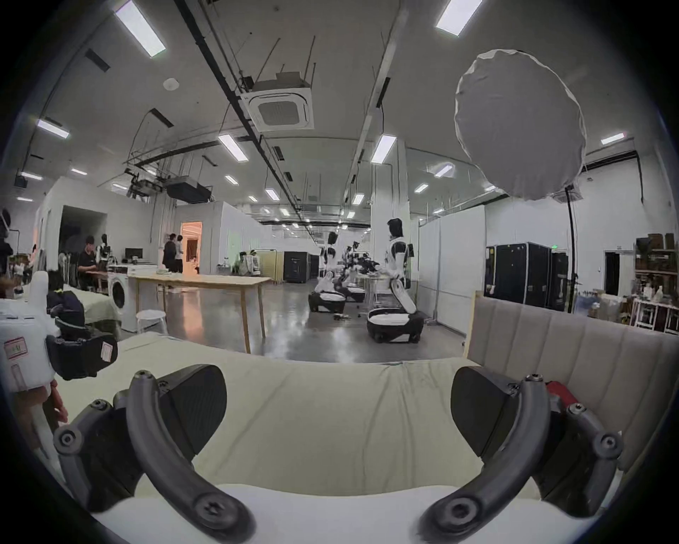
<question>Work out how far point [397, 388] is from the camera's viewpoint. Tell me briefly.</question>
<answer>Approximately 0.69 meters.</answer>
<question>Point [492, 315] nearer to the lens than the pale green sheet near [330, 415]? Answer yes or no.</question>
<answer>No.</answer>
<question>Is point [294, 153] out past 3 meters from the camera? Answer yes or no.</question>
<answer>Yes.</answer>
